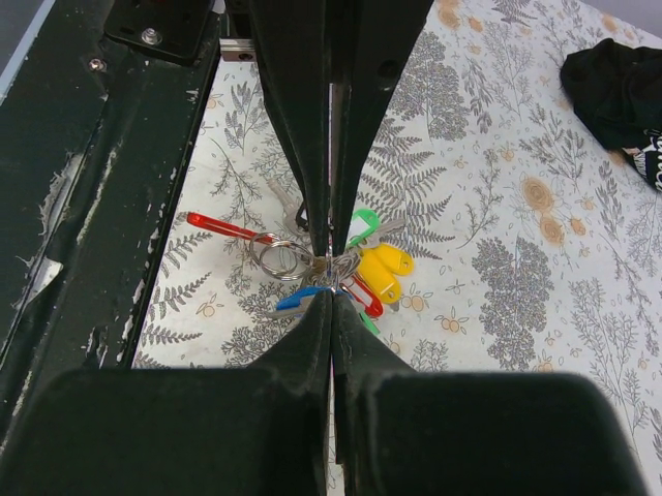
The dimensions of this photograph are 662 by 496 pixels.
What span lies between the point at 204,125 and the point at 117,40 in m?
0.10

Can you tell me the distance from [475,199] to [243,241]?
0.22m

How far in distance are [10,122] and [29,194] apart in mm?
57

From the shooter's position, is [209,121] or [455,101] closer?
[209,121]

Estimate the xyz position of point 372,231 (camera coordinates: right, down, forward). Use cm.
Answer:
(3.1, -1.7, 33.3)

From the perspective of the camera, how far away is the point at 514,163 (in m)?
0.42

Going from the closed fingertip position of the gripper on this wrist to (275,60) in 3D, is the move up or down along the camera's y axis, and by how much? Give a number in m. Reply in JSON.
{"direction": "up", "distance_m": 0.074}

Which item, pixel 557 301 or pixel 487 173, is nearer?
pixel 557 301

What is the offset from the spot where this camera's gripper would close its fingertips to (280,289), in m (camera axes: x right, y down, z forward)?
(-0.038, 0.008, 0.145)

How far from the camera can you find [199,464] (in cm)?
3.0

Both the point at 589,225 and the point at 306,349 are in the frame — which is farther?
the point at 589,225

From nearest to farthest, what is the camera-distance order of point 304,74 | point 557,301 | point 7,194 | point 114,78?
point 304,74
point 7,194
point 114,78
point 557,301

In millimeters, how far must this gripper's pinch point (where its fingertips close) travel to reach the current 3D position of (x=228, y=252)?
162

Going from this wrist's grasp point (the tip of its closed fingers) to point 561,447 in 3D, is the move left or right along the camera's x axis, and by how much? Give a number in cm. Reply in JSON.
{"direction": "right", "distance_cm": 1.8}

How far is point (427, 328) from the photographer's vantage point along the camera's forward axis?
0.32 metres

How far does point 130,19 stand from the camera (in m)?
0.33

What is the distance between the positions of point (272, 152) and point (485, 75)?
0.28 m

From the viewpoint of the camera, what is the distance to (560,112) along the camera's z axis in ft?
1.57

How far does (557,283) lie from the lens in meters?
0.38

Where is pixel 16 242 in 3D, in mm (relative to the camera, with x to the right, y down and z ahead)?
(-196, -6, 247)

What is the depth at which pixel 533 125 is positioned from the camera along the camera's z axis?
45.5cm

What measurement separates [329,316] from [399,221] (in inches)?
9.53

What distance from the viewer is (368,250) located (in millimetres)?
323

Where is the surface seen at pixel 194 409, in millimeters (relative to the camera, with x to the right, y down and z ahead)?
(-11, 13, 32)

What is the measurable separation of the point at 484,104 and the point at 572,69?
0.493ft

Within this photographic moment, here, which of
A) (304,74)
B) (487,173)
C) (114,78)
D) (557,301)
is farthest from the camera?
(487,173)

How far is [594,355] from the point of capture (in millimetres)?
366
